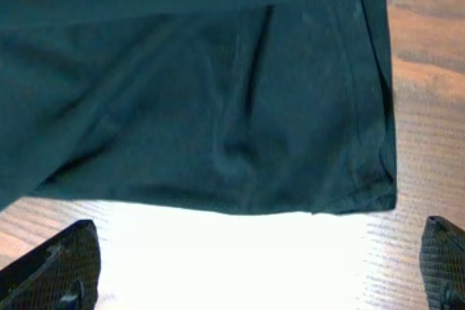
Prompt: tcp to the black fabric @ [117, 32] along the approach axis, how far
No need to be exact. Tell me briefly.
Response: Around 0.18 m forward.

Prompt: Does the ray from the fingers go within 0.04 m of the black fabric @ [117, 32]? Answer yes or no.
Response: No

